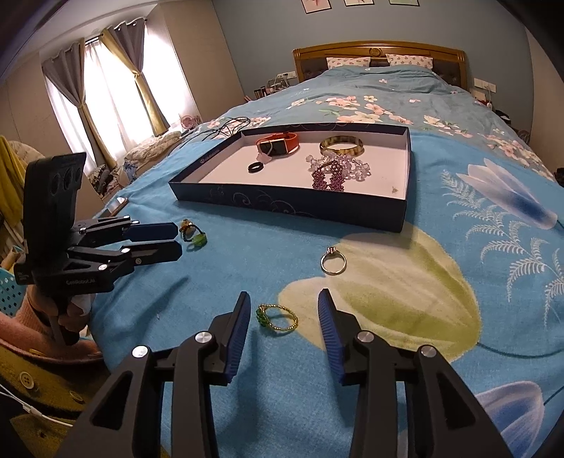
What is the Euclidean distance between the spot at pixel [327, 376] and the spot at pixel [240, 258]?
1. 116 millimetres
2. 241 millimetres
1. 116 millimetres
How far off is the spot at pixel [350, 136] from whoever took this picture?
1. 546 millimetres
2. 1057 millimetres
3. 282 millimetres
4. 146 millimetres
3. 282 millimetres
I want to know how far the spot at pixel [240, 258] is from the camera.
1. 180 millimetres
2. 29 millimetres
3. 97 millimetres
4. 53 millimetres
1. 180 millimetres
Less than 30 millimetres from the camera: is that where the spot at pixel [142, 349] is?
1. Yes
2. No
2. No
I need to know which of the spot at pixel [432, 338] and the spot at pixel [133, 295] is farther from the camera.
1. the spot at pixel [133, 295]
2. the spot at pixel [432, 338]
1. the spot at pixel [133, 295]
does the camera sit more than 400 millimetres from the spot at pixel [233, 220]
1. No
2. Yes
1. No
How far does the spot at pixel [327, 376] lie from the point of view of this shot?
1. 52 millimetres
2. 195 millimetres
3. 100 millimetres
4. 27 millimetres
3. 100 millimetres
